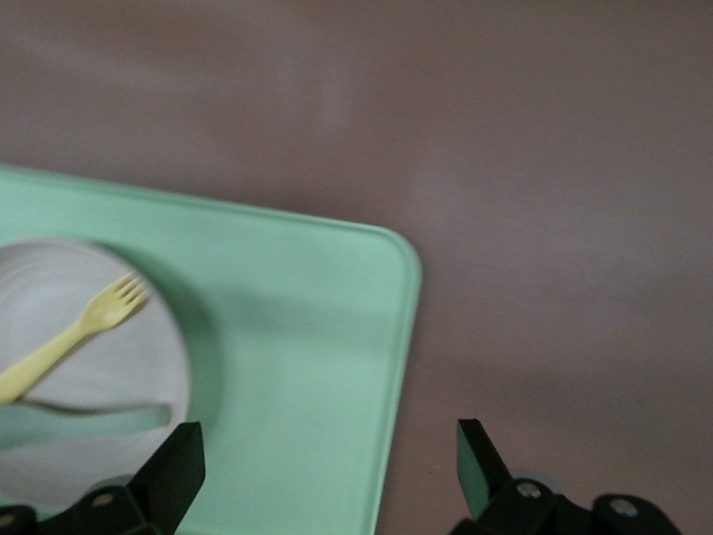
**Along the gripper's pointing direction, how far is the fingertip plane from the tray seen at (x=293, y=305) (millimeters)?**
154 mm

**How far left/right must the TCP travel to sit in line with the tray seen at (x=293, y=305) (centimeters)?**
3.6 cm left

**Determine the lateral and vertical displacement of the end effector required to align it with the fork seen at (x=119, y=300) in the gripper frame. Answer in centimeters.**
16.0 cm left, 2.0 cm up

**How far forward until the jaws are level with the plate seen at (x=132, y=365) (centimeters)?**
15.5 cm

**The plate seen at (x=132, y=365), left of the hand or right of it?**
left

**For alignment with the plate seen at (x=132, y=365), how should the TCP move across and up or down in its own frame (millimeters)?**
158 mm left, 30 mm down

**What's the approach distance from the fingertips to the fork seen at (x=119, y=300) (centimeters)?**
14.9 cm

